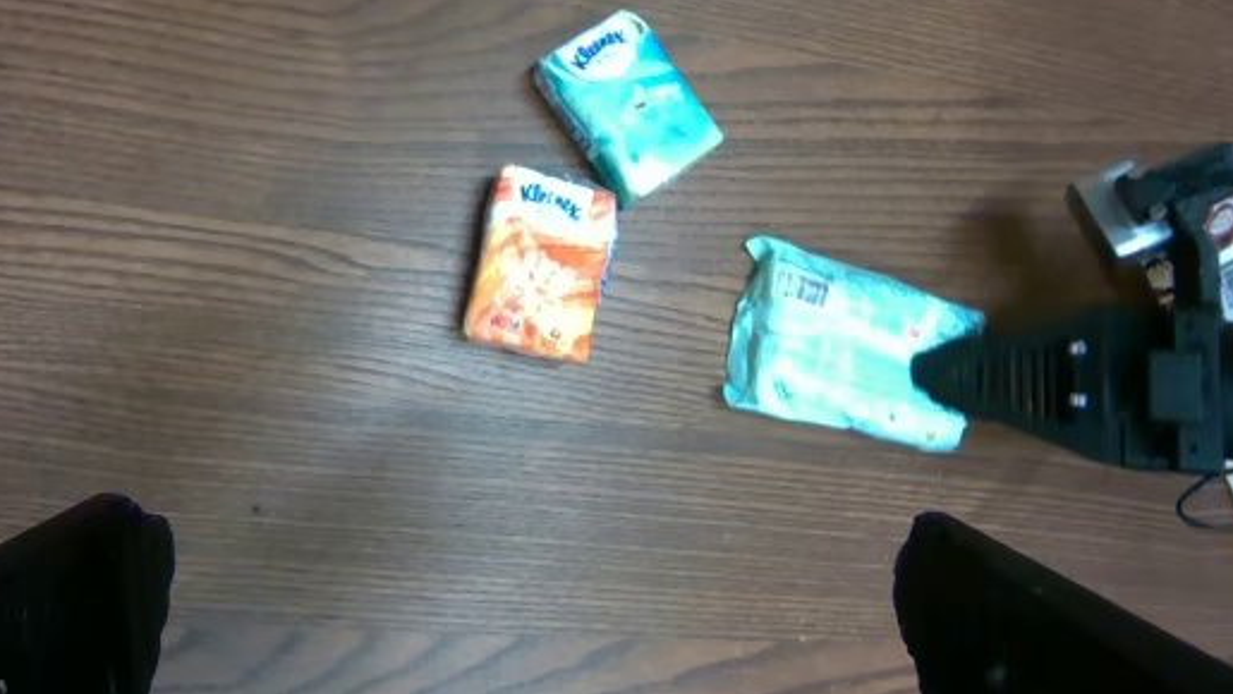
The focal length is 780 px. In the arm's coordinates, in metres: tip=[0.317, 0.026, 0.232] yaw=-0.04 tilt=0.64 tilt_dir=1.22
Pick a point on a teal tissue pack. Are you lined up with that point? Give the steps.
Teal tissue pack: at (611, 84)
Where the gripper would land if it went straight down: (397, 433)
Offset right in the picture ≈ 0.085 m
Offset up in the picture ≈ 0.150 m
Picture right, in the arm's axes = (cos(yaw), sin(yaw)) = (cos(-0.04), sin(-0.04)) = (0.999, -0.040)
Picture up, in the arm's axes = (-sin(yaw), cos(yaw)) = (0.040, 0.999)
Move = offset right * picture right + offset up * picture up = 0.085 * (0.999, -0.040) + 0.150 * (0.040, 0.999) = (0.091, 0.146) m
New position = tip + move = (0.317, 0.026) + (0.091, 0.146) = (0.408, 0.172) m
Length of the move = sqrt(0.091^2 + 0.146^2) = 0.172 m
Lined up (within 0.02 m)? 0.172 >= 0.02, so no
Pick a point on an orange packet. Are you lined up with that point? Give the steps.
Orange packet: at (549, 240)
Where the gripper would land if it went straight down: (397, 433)
Offset right in the picture ≈ 0.057 m
Offset up in the picture ≈ 0.079 m
Picture right, in the arm's axes = (cos(yaw), sin(yaw)) = (cos(-0.04), sin(-0.04)) = (0.999, -0.040)
Picture up, in the arm's axes = (-sin(yaw), cos(yaw)) = (0.040, 0.999)
Move = offset right * picture right + offset up * picture up = 0.057 * (0.999, -0.040) + 0.079 * (0.040, 0.999) = (0.060, 0.077) m
New position = tip + move = (0.317, 0.026) + (0.060, 0.077) = (0.377, 0.103) m
Length of the move = sqrt(0.060^2 + 0.077^2) = 0.098 m
Lined up (within 0.02 m)? 0.098 >= 0.02, so no
